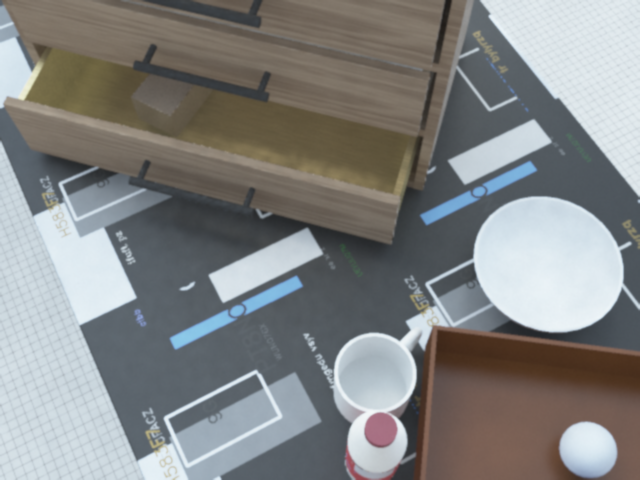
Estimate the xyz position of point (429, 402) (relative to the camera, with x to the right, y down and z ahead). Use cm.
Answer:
(11.2, 16.7, 80.6)

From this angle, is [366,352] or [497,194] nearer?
[366,352]

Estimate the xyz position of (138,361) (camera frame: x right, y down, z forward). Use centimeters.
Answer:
(-20.8, 14.0, 90.3)

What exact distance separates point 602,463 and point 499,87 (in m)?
0.512

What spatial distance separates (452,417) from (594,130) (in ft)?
3.743

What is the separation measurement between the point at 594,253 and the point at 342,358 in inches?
13.21

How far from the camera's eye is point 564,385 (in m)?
0.887

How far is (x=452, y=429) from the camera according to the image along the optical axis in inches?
34.08

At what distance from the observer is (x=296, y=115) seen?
103.0 centimetres

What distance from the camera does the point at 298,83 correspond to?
853 mm

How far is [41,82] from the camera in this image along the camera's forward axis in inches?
38.32

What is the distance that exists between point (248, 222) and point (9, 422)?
83.0cm

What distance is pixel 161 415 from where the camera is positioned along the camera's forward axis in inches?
34.50

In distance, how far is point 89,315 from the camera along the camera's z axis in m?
0.928

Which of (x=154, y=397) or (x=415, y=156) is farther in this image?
(x=415, y=156)

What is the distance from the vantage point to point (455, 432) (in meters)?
0.864

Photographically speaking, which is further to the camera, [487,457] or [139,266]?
[139,266]

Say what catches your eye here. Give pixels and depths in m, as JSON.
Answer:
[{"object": "mug", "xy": [375, 374], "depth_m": 0.892}, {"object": "ball", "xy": [588, 450], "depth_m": 0.802}]
